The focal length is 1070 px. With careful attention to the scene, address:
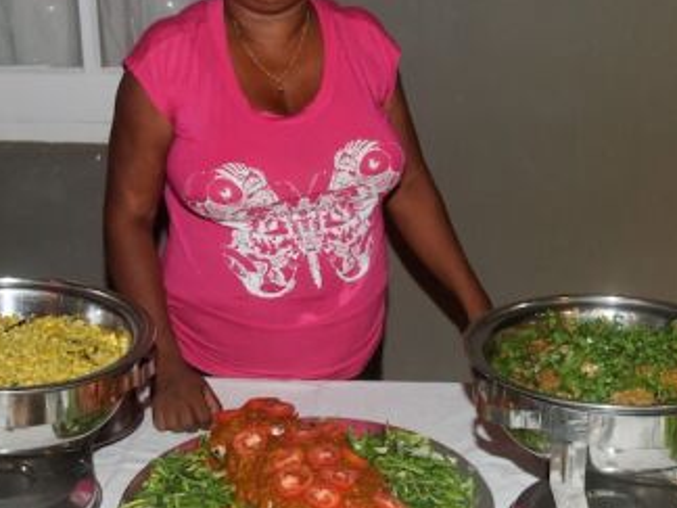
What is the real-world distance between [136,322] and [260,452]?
392mm

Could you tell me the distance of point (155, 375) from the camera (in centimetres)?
233

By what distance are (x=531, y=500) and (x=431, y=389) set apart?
50cm

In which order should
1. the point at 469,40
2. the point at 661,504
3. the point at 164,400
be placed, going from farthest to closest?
the point at 469,40
the point at 164,400
the point at 661,504

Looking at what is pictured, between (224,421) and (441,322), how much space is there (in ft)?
6.72

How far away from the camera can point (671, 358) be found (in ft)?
6.24

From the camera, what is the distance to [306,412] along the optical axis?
7.49 feet

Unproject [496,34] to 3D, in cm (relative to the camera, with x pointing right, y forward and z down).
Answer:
(54, 361, -74)

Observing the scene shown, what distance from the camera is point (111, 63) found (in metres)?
3.88

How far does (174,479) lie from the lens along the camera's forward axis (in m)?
1.98

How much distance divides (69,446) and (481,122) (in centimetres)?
213

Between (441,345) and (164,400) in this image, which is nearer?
(164,400)

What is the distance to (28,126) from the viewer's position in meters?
3.84

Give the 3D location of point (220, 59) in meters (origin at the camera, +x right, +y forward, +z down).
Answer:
(-0.28, 2.53, -0.46)

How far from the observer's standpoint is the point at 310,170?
8.28 feet

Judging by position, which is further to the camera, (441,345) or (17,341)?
(441,345)

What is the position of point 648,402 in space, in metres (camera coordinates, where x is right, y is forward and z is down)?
(0.51, 1.75, 0.25)

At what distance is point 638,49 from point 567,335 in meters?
1.92

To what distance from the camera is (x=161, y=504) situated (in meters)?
1.91

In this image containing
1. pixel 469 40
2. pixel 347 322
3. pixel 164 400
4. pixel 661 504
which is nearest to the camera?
pixel 661 504

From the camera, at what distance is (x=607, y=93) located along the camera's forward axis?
3.66m

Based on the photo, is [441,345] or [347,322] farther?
[441,345]

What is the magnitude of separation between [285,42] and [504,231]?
1.49 meters
